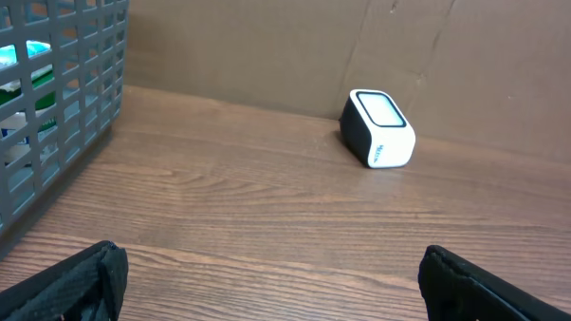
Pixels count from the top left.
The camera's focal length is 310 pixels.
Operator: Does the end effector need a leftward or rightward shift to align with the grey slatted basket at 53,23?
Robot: left
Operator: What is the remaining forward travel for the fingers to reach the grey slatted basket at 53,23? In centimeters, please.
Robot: 17.8 centimeters
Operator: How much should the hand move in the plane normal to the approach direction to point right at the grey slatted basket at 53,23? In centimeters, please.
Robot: 16.2 centimeters left and 5.7 centimeters up
